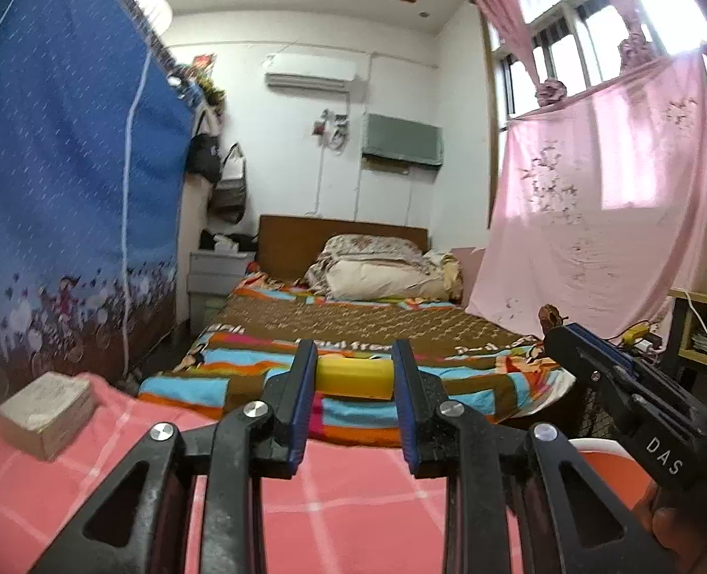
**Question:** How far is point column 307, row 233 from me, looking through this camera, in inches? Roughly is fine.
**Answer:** 94 in

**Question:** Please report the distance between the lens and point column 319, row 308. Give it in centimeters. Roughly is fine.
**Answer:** 164 cm

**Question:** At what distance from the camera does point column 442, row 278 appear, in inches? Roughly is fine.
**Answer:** 84 in

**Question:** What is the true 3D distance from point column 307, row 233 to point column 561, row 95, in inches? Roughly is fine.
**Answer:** 78 in

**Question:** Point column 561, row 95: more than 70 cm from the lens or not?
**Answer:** yep

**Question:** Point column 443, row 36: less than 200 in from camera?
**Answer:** yep

